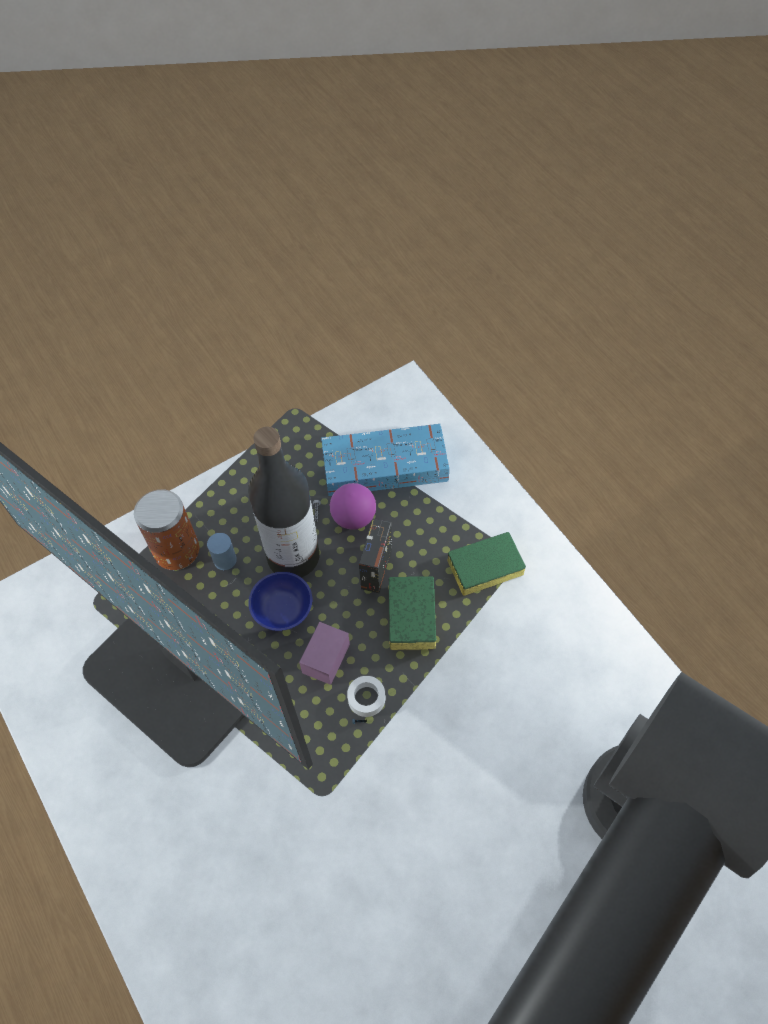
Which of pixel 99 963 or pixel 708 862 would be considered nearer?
pixel 708 862

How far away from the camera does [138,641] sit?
126.2 cm

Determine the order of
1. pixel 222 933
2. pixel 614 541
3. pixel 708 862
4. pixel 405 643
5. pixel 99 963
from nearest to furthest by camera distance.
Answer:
pixel 708 862
pixel 222 933
pixel 405 643
pixel 99 963
pixel 614 541

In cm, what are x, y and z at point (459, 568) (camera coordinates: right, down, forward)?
(10.5, 7.9, 128.9)

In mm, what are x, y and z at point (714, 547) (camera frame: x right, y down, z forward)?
(842, 90, 2361)

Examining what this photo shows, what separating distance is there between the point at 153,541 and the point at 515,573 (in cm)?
49.8

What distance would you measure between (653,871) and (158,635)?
0.63 meters

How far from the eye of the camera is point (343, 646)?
123.0cm

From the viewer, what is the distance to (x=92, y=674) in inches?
48.81

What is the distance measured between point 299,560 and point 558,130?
2434 millimetres

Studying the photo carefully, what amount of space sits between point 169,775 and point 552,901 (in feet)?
1.63

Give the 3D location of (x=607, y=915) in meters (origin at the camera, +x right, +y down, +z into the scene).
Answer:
(0.150, 0.272, 0.624)

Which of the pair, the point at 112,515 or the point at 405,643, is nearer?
the point at 405,643

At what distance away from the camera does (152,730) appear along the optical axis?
3.938 ft

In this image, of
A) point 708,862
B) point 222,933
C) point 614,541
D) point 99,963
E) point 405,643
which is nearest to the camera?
point 708,862

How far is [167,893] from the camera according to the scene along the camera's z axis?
1.11 m

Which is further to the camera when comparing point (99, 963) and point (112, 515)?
point (112, 515)

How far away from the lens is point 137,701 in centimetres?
122.0

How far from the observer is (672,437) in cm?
252.9

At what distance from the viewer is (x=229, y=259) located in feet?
9.47

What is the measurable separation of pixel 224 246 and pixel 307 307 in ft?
1.23

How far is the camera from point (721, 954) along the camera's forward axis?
106.9 centimetres

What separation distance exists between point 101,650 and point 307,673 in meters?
0.28
